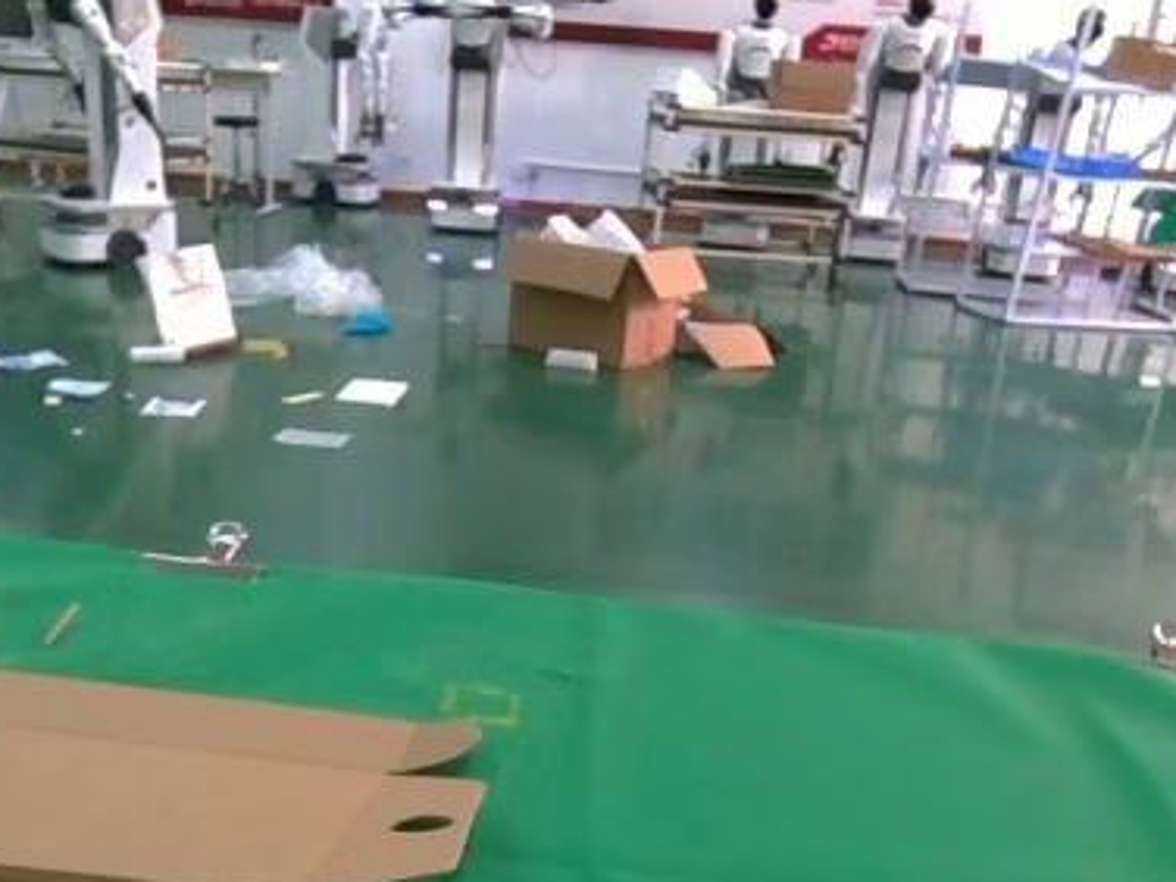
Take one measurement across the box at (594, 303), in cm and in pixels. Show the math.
True span ≈ 58.5 cm
Endpoints: (511, 296), (676, 311)
Apparent span = √((676 − 511)² + (311 − 296)²) = 166 px
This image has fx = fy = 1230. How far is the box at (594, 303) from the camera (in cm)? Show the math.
Depth = focal length × true span ÷ apparent span = 1230 × 58.5 ÷ 166 = 433.5 cm
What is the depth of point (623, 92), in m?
5.940
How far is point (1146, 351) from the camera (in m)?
4.768
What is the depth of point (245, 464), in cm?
328.1
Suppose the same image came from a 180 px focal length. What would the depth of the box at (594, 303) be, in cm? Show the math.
Depth = focal length × true span ÷ apparent span = 180 × 58.5 ÷ 166 = 63.4 cm
